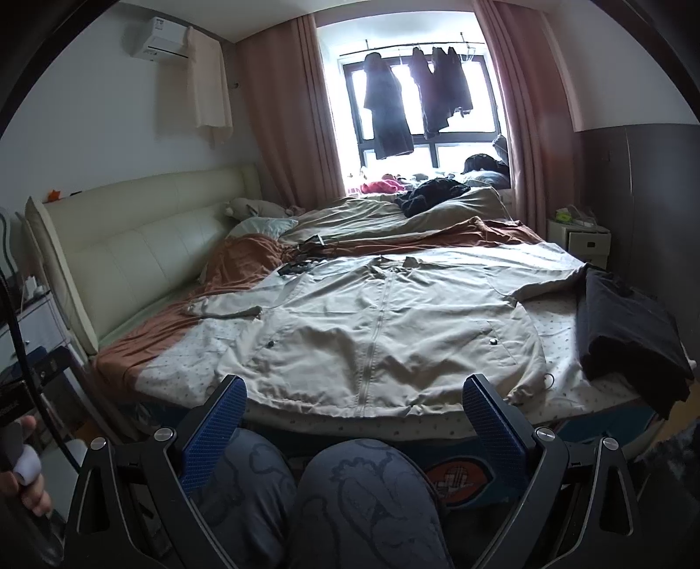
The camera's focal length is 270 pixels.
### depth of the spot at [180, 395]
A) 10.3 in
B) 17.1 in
B

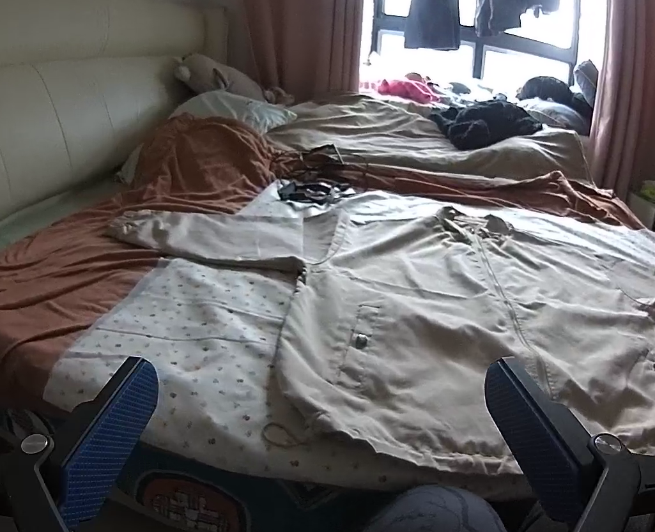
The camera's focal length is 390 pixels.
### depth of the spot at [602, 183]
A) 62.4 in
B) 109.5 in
A

